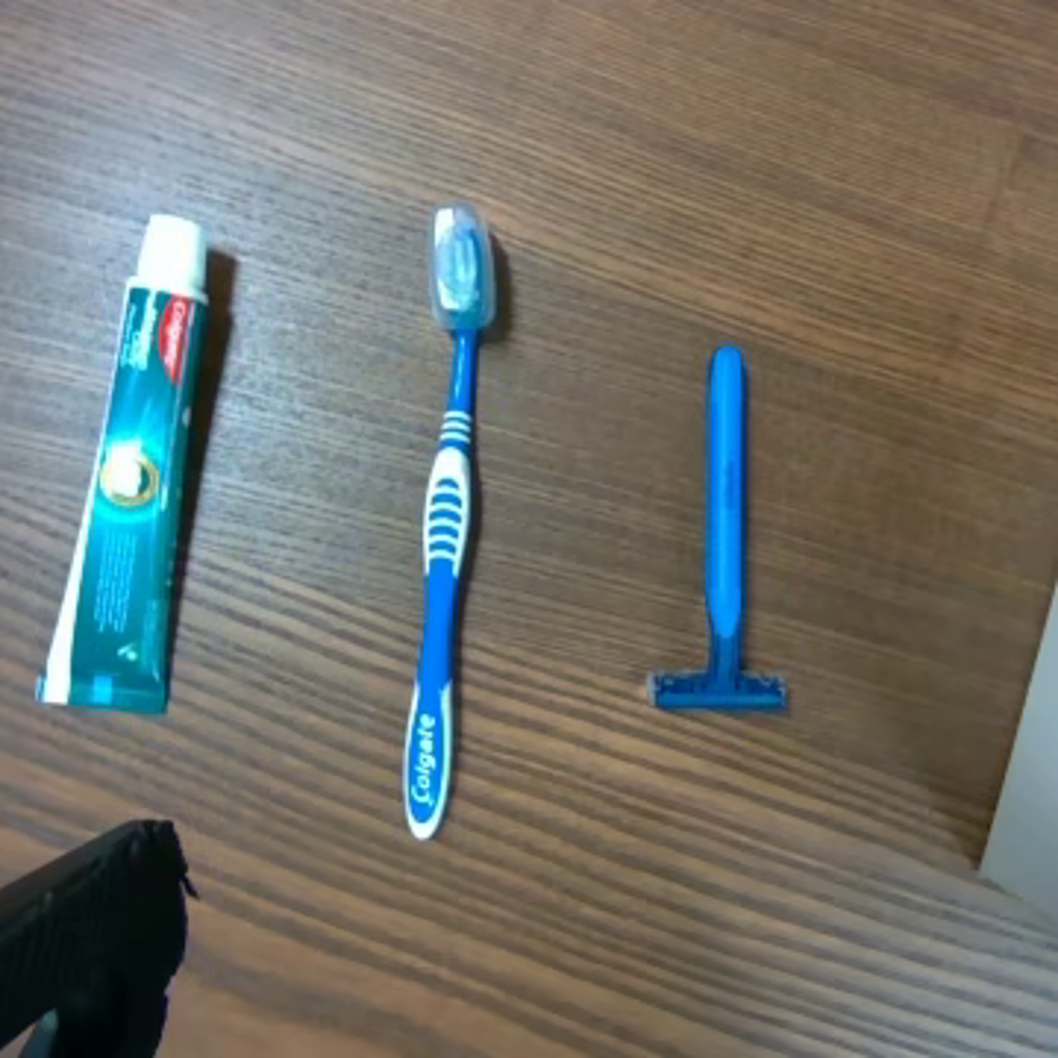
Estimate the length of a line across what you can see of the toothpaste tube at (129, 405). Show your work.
True size ≈ 14.1 cm
Edge pixels: (100, 706), (148, 223)
Apparent size = √((148 - 100)² + (706 - 223)²) = 485 px
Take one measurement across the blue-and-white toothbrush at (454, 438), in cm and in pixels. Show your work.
True size ≈ 18.9 cm
Edge pixels: (433, 833), (467, 205)
Apparent size = √((467 - 433)² + (833 - 205)²) = 629 px
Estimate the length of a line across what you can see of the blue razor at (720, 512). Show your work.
True size ≈ 11.1 cm
Edge pixels: (720, 351), (720, 709)
Apparent size = 709 - 351 = 358 px
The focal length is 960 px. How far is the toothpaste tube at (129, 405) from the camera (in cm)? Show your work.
Depth = focal length × true size / apparent size = 960 × 14.1 / 485 = 27.9 cm
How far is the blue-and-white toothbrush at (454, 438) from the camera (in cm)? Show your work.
Depth = focal length × true size / apparent size = 960 × 18.9 / 629 = 28.8 cm
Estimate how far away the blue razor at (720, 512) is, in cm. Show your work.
Depth = focal length × true size / apparent size = 960 × 11.1 / 358 = 29.8 cm
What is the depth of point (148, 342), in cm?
27.0
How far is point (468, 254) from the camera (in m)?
0.284
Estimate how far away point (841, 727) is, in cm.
30.7
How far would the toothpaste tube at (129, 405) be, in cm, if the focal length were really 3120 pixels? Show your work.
Depth = focal length × true size / apparent size = 3120 × 14.1 / 485 = 90.7 cm
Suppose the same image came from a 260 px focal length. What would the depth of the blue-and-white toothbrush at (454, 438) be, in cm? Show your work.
Depth = focal length × true size / apparent size = 260 × 18.9 / 629 = 7.8 cm
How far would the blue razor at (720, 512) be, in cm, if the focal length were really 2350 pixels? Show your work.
Depth = focal length × true size / apparent size = 2350 × 11.1 / 358 = 72.9 cm
